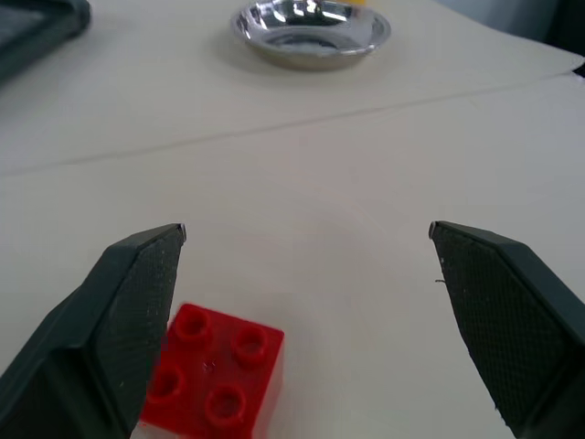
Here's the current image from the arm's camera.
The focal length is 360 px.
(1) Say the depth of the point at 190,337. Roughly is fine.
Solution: 11 cm.
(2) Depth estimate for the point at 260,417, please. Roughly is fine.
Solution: 10 cm.
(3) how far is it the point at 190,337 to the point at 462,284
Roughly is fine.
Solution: 8 cm.
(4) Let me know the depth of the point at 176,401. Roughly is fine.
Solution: 10 cm.
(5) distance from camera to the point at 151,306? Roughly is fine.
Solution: 8 cm.
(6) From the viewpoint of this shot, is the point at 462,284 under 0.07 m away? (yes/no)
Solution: No.
